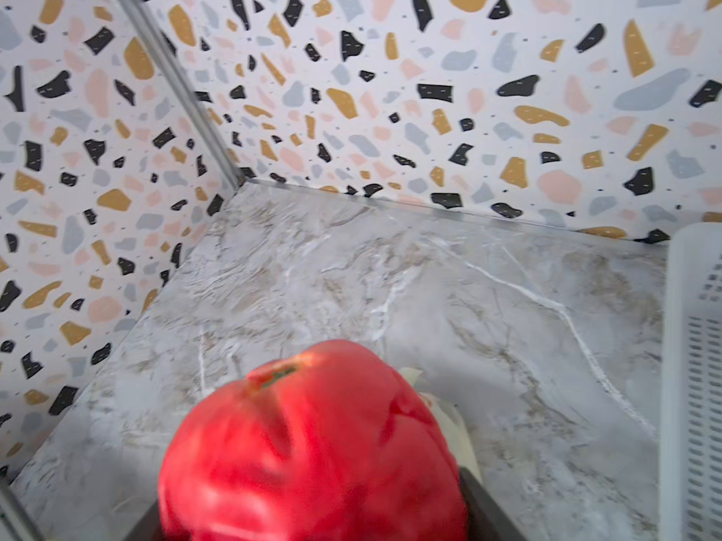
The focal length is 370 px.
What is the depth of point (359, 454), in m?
0.064
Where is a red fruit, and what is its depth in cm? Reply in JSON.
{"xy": [315, 505], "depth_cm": 5.9}
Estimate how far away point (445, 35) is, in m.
0.470
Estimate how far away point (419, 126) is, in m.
0.588
